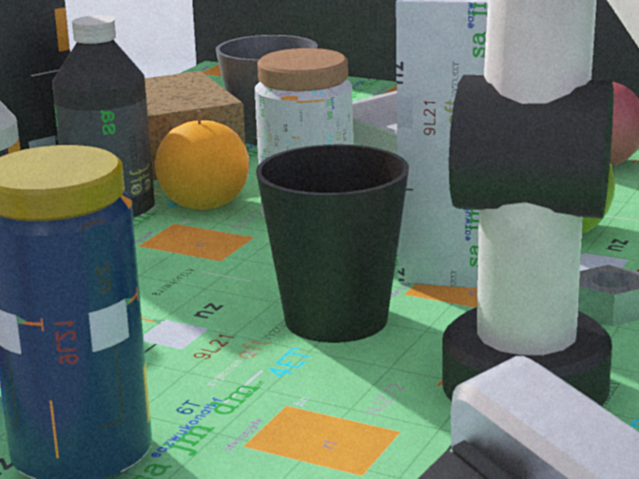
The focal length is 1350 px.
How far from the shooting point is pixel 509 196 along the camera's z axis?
2.147 ft

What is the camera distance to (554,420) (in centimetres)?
40.7

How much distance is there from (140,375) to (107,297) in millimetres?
52

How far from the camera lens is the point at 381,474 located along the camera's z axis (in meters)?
0.65

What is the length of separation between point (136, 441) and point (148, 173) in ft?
1.20

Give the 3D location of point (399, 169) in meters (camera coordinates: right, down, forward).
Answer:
(0.047, -0.041, 0.787)

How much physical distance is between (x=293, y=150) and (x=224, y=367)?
0.14 m

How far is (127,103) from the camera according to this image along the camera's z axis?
95.2 centimetres

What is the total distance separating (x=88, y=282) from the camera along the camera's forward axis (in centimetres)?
60.8

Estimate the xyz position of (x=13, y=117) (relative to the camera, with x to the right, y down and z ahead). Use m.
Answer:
(-0.204, -0.082, 0.904)

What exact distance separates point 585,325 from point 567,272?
0.177 feet

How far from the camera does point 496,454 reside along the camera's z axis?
0.42 m

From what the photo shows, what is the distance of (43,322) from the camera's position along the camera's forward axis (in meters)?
0.61

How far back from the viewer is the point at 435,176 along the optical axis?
0.83 m

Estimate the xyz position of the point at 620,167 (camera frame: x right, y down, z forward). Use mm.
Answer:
(235, -56, 1052)

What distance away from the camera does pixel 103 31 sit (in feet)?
3.10

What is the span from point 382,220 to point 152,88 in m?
0.41
